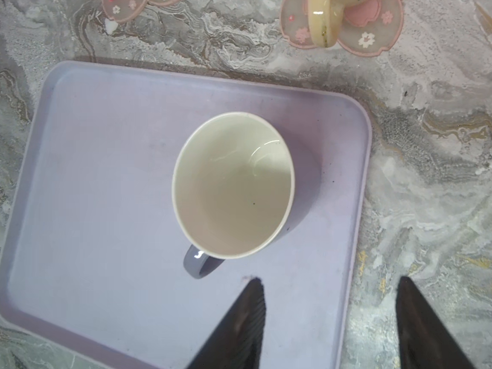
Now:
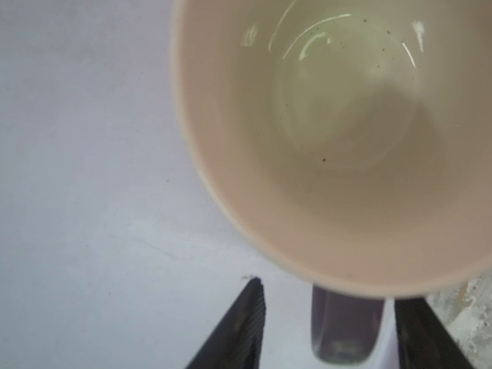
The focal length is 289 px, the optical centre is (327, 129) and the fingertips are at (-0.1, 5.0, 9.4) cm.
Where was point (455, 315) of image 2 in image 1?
[381, 299]
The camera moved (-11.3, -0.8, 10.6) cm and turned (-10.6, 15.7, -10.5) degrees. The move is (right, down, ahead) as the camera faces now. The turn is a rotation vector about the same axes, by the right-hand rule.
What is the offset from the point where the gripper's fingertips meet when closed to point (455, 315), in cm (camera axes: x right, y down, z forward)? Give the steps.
In image 1: (381, 299)
Lens distortion: small
Corrected for the turn = (381, 299) rotated by (10.6, -15.7, 10.5) degrees = (276, 233)
Shift in x = 276 - 455 = -179 px
Pixels from centre = 276 - 327 = -51 px
Depth = (focal length * move right - pixels from centre * move ahead) / shift = (289 * (-11.3) - (-51) * 10.6) / (-179) = (-3265.7 - (-540.6)) / (-179) = -2725.1 / (-179) = 15.2 cm
Right of the camera: about 6.7 cm
Down from the camera: about 9.1 cm
Offset = (right, down, depth) - fingertips = (6.7, 9.1, 15.2) - (-0.1, 5.0, 9.4) = (6.8, 4.1, 5.8) cm
Would closing now pinch that exact spot? no
